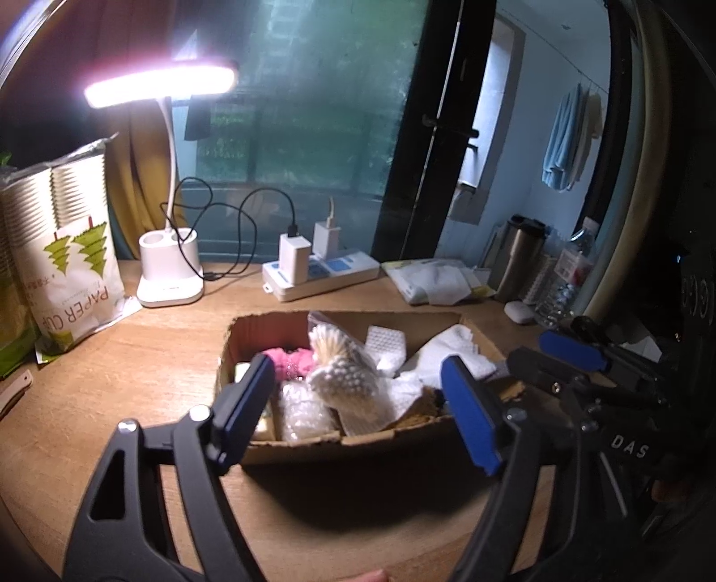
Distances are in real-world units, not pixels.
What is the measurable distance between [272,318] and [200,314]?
140 mm

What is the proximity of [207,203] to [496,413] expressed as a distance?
423mm

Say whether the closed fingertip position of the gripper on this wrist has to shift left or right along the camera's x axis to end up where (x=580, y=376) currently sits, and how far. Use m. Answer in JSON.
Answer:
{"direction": "right", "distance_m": 0.113}

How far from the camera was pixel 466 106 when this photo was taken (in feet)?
1.425

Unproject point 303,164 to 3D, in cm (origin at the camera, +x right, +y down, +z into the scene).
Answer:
(-9.9, -24.2, 48.3)

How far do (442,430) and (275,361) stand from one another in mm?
156

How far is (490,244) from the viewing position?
2320 millimetres

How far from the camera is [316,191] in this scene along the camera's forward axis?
0.525 metres

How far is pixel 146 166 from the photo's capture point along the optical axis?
0.275 metres

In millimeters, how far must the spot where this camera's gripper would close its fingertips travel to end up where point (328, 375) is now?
62

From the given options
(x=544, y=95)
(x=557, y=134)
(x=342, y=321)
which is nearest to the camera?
(x=342, y=321)

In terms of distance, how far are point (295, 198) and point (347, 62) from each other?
0.296 metres

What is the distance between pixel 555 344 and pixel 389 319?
0.167 metres

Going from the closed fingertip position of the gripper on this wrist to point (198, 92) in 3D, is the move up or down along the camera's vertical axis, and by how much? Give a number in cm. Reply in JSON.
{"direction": "up", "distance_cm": 22.5}

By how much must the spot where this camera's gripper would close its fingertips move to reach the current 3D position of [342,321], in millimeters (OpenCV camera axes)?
(-12, -3, 141)

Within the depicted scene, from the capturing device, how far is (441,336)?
11.97 inches

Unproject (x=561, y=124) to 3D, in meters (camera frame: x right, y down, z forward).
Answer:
(1.331, -1.066, 1.141)

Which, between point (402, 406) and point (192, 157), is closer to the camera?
point (402, 406)

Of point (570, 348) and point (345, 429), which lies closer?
point (570, 348)

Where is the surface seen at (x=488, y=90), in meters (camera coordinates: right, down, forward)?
(1.133, -1.685, 1.656)

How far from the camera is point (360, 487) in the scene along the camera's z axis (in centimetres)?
18.3

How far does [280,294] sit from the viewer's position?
36.9cm

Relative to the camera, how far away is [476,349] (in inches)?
11.06

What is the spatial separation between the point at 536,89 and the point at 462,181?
1.198 m

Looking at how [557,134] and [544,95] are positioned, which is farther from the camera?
[544,95]

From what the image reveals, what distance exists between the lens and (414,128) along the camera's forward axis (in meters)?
0.482

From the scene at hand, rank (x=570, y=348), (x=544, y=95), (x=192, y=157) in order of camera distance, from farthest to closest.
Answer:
(x=544, y=95) → (x=192, y=157) → (x=570, y=348)
